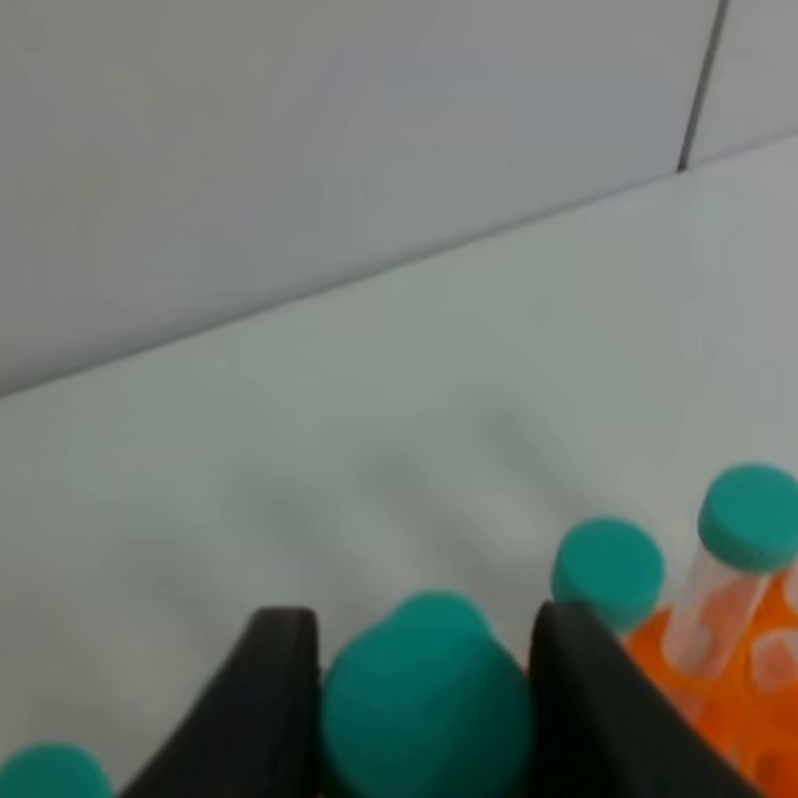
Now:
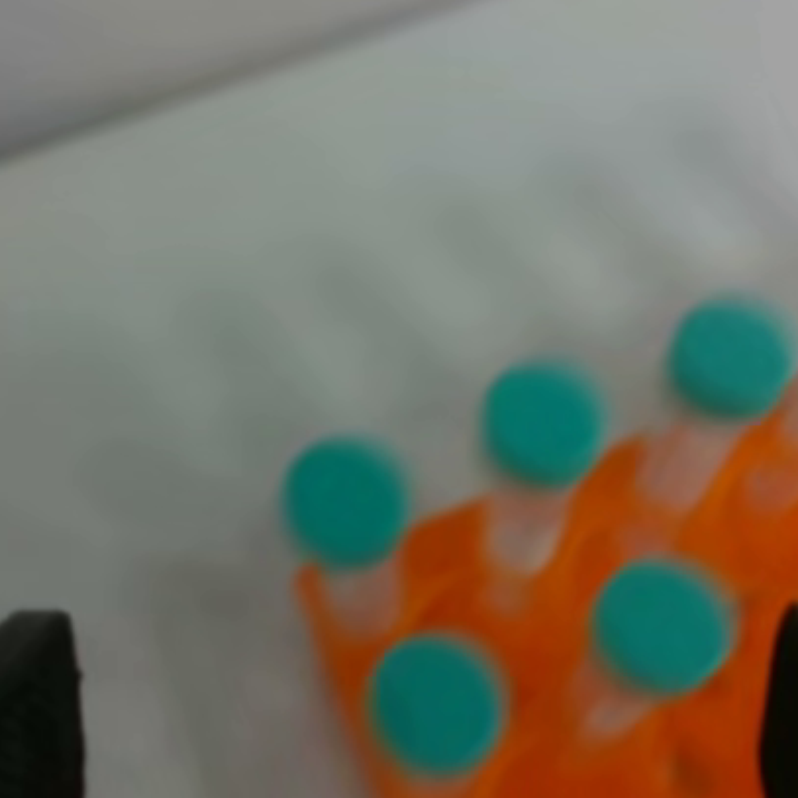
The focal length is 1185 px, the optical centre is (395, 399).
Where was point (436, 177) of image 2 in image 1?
[254, 465]
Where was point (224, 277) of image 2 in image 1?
[37, 562]
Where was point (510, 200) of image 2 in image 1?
[324, 486]
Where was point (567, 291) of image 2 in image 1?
[373, 572]
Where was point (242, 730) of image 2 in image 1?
out of view
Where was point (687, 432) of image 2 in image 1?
hidden
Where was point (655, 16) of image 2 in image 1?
[466, 321]
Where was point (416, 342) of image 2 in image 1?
[221, 624]
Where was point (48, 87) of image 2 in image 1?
out of view
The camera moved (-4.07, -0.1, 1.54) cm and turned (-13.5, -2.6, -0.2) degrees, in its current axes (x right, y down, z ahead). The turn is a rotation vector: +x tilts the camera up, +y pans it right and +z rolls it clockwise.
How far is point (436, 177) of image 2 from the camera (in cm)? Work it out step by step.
Same point in image 1: (254, 465)
Lens distortion: small
With the camera's turn undone = (254, 465) rotated by (13.5, 2.6, 0.2) degrees = (307, 183)
Shift in x = 307 - 436 = -129 px
Pixels from centre = 307 - 395 = -88 px
Depth = (focal length * move right - pixels from centre * move ahead) / shift = (1185 * (-4.07) - (-88) * 1.54) / (-129) = (-4822.95 - (-135.52)) / (-129) = -4687.43 / (-129) = 36.3 cm
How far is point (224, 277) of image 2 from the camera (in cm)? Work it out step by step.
Same point in image 1: (37, 562)
Lens distortion: small
With the camera's turn undone = (37, 562) rotated by (13.5, 2.6, 0.2) degrees = (96, 280)
Shift in x = 96 - 224 = -128 px
Pixels from centre = 96 - 395 = -299 px
Depth = (focal length * move right - pixels from centre * move ahead) / shift = (1185 * (-4.07) - (-299) * 1.54) / (-128) = (-4822.95 - (-460.46)) / (-128) = -4362.49 / (-128) = 34.1 cm
